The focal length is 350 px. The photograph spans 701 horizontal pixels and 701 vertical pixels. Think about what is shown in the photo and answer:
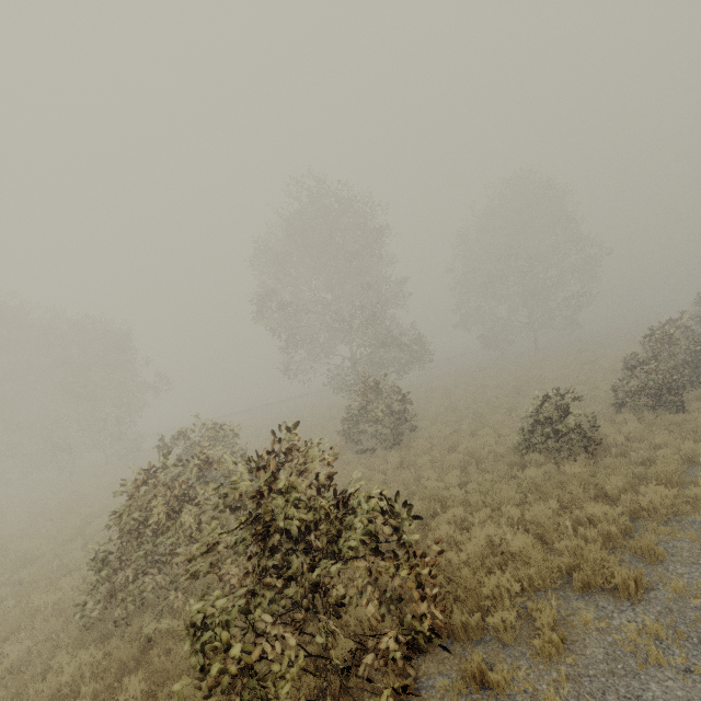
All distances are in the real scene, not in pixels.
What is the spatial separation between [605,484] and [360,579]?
7.19 m

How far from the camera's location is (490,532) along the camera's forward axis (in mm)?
7395

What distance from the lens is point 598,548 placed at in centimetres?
577

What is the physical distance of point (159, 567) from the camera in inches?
340

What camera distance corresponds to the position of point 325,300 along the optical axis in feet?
97.9

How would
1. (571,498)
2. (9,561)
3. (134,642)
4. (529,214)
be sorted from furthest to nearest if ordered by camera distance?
(529,214) > (9,561) > (571,498) > (134,642)

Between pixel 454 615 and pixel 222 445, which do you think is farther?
pixel 222 445

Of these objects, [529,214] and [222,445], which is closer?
[222,445]

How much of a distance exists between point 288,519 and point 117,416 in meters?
26.3

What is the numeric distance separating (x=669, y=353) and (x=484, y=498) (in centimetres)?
1103

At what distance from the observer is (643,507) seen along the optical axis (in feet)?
23.9

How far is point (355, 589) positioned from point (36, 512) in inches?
839

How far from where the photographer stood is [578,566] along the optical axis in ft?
20.1

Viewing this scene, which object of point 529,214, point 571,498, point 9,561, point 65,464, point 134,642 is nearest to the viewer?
point 134,642

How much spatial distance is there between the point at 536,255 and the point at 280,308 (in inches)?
1054

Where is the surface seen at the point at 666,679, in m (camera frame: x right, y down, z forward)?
(3.77, 3.92, 4.18)

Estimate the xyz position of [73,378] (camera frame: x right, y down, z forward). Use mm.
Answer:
(-19998, 2020, 25344)

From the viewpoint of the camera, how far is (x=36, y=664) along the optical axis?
260 inches

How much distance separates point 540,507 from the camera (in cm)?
779

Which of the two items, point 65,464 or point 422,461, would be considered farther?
point 65,464

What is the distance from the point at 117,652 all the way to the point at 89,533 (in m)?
9.40

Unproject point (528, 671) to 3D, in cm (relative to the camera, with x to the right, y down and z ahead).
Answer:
(236, 426, 464)
